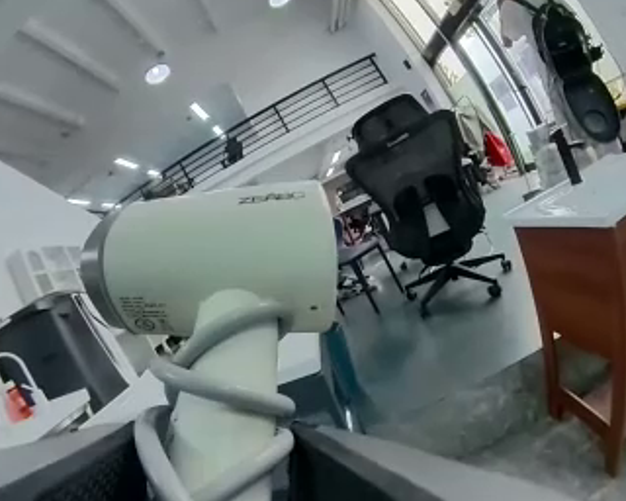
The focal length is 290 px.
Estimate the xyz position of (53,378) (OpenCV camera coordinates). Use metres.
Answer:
(-1.347, 0.697, 1.081)

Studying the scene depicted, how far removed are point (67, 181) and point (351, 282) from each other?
754.0 centimetres

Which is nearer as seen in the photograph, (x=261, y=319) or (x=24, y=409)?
(x=261, y=319)

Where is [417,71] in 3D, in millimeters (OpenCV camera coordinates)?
(2260, -3560, 5686)

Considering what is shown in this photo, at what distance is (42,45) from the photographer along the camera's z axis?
3248 mm

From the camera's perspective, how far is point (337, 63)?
6.64 meters

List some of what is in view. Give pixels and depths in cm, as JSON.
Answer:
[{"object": "hair dryer", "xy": [223, 265], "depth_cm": 10.4}]

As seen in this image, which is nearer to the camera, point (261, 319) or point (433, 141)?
point (261, 319)

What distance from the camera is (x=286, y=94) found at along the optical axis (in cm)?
665.9

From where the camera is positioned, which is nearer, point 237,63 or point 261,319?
point 261,319

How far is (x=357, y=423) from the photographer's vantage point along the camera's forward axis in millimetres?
901

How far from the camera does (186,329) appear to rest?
103 millimetres

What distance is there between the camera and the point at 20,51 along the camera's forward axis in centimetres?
297.8

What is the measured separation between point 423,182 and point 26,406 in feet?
7.20

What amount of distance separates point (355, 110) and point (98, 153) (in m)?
6.39

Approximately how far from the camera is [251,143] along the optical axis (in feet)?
22.44

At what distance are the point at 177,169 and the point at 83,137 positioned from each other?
8.330ft

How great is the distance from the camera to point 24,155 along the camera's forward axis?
453.2 centimetres
